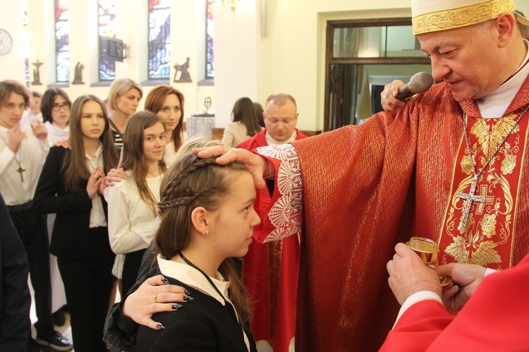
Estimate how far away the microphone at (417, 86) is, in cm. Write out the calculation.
Edges: (396, 96), (433, 80)
True size across the view: about 13.4 cm
Apparent size = sqrt((433 - 396)^2 + (96 - 80)^2) = 40 px
Focal length: about 480 px
Distance from the camera = focal length * true size / apparent size = 480 * 13.4 / 40 = 160.8 cm
